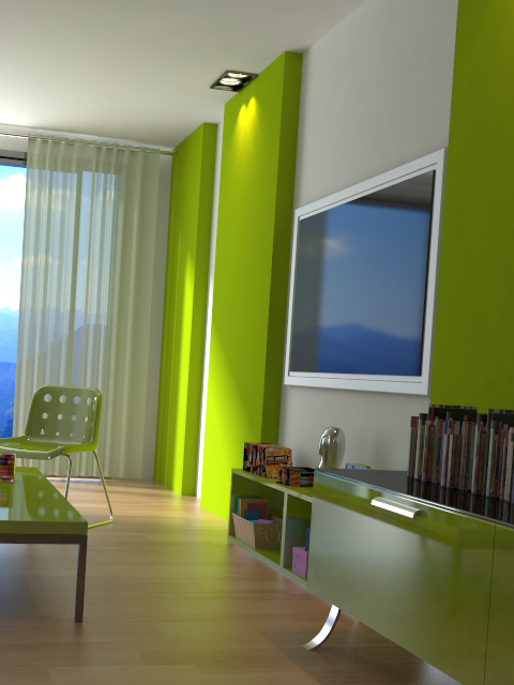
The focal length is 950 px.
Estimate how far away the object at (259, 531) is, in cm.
489.4
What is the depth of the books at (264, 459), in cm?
486.1
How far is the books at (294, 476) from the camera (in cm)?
446.7
